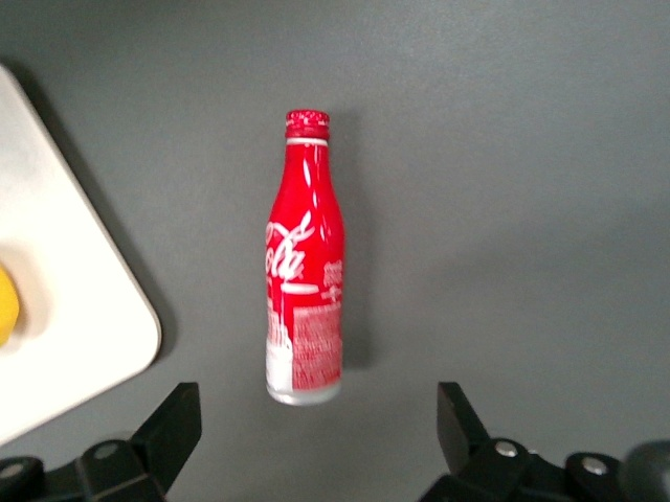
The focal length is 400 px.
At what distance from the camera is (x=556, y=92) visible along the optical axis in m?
0.262

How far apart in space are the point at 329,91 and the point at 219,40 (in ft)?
0.284

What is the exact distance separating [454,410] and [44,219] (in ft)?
1.115

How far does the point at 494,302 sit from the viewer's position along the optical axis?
11.20 inches

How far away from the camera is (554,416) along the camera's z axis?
0.290m

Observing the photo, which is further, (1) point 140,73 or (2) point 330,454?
(2) point 330,454

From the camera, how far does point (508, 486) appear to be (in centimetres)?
8.0

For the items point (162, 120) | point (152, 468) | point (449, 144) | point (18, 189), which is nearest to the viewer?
point (152, 468)

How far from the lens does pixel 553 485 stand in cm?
9.1

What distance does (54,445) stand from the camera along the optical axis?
1.124 ft

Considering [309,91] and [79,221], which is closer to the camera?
[309,91]

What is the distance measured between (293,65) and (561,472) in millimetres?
272

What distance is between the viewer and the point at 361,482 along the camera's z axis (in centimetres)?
31.5

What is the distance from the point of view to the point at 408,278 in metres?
0.289

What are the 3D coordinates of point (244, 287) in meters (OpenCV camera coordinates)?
(-0.072, 0.027, 0.304)

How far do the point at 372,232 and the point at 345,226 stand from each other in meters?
0.019

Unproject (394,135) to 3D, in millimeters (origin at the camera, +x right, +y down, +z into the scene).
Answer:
(37, -80, 277)
